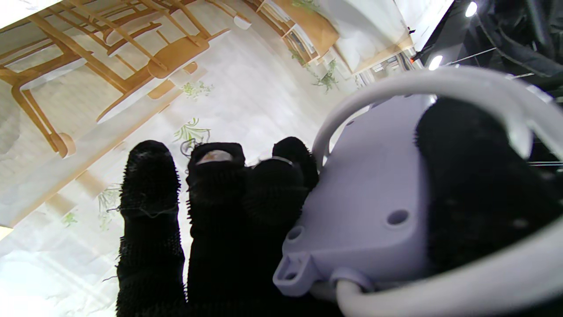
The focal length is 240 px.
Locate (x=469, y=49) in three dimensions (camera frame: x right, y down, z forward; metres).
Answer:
(3.040, -1.744, 3.712)

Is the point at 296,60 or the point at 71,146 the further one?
the point at 296,60

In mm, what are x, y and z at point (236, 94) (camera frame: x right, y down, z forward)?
(-103, -176, 635)

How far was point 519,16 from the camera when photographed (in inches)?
25.63

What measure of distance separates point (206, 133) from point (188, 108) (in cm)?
7.0

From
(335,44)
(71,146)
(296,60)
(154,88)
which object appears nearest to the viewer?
(71,146)

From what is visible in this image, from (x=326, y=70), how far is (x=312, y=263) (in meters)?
0.860

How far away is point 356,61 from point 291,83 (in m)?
0.366

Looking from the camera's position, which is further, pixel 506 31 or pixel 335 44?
pixel 335 44

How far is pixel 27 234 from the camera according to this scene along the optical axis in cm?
39.9

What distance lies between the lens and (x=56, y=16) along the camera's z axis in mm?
506

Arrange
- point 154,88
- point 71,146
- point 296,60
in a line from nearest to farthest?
point 71,146, point 154,88, point 296,60

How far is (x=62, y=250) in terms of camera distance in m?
0.417

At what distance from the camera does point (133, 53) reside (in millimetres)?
543

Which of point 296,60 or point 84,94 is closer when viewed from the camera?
point 84,94

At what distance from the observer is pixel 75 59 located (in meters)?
0.487

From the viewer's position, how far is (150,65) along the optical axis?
1.817 feet

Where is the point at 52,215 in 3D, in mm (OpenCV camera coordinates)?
(-394, 95, 419)

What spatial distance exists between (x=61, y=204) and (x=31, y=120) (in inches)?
6.42

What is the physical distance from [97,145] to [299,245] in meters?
0.538

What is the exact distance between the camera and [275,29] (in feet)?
2.502

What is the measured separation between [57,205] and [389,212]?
1.831 feet

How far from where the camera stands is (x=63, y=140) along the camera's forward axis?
1.474ft
